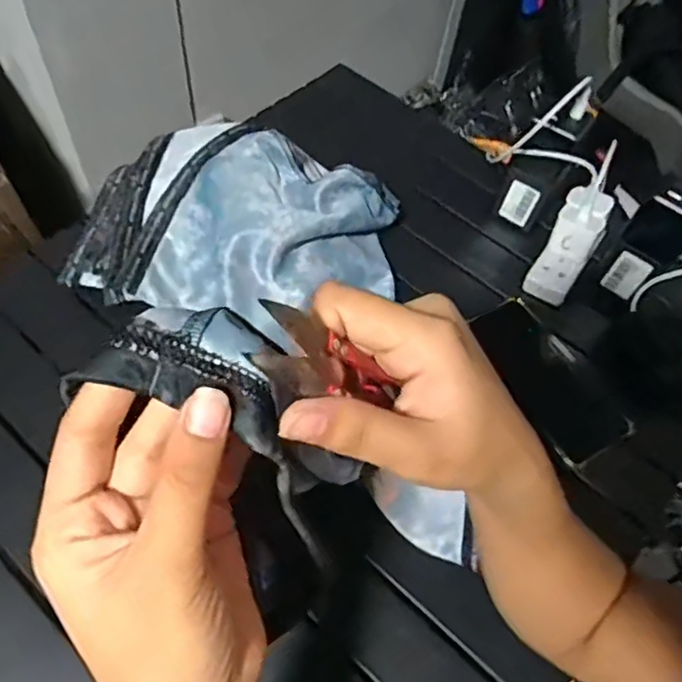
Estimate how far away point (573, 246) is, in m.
0.575
